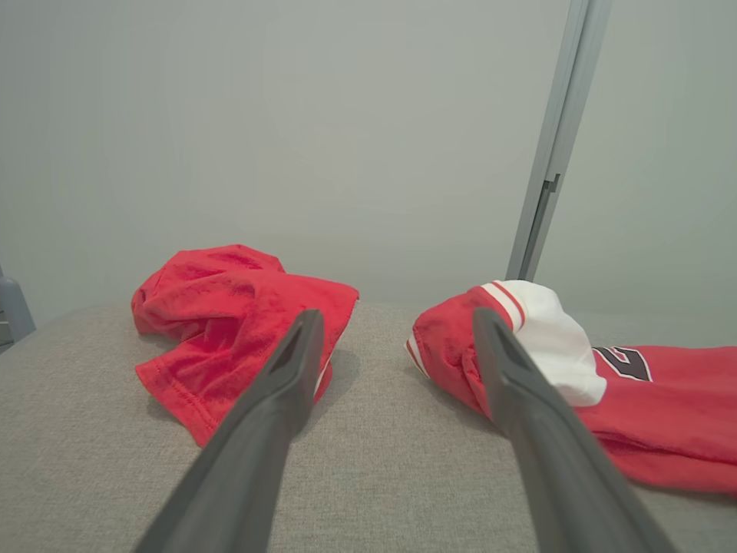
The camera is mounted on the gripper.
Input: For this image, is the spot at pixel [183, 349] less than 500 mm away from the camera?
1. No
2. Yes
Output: 2.
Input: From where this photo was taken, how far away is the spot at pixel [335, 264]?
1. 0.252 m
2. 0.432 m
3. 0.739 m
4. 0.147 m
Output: 3.
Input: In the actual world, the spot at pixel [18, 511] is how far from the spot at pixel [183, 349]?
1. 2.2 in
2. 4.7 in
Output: 2.
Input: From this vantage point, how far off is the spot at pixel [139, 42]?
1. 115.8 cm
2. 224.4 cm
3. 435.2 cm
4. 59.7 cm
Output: 4.
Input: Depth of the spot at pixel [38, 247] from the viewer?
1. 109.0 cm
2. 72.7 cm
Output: 2.
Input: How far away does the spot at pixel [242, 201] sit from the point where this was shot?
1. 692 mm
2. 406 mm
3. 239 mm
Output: 1.
